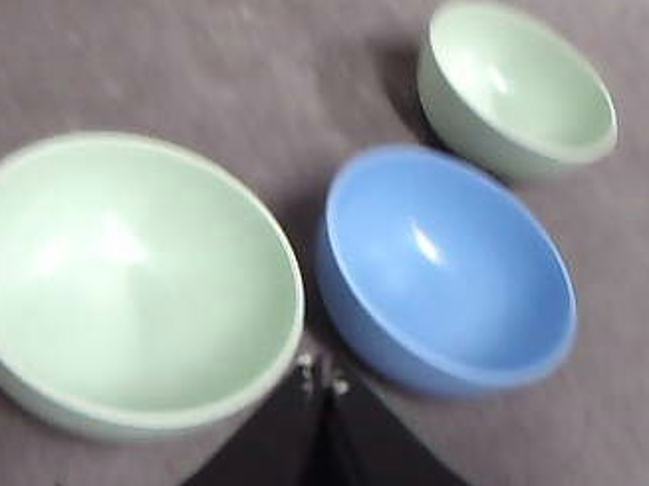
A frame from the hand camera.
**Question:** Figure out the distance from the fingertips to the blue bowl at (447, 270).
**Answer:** Roughly 36.5 cm.

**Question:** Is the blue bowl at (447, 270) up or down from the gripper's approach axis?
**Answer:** Down.

